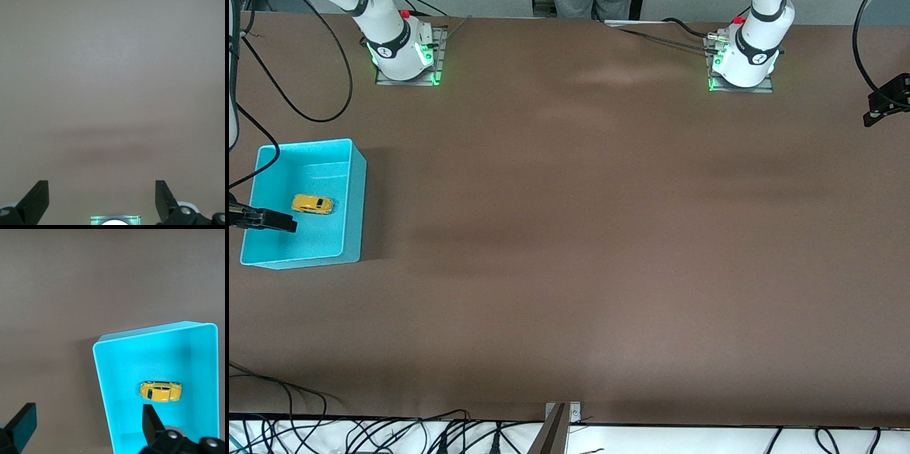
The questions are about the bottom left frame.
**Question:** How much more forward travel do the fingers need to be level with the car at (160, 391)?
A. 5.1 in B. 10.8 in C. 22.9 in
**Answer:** B

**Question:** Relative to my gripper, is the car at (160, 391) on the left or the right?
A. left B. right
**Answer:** B

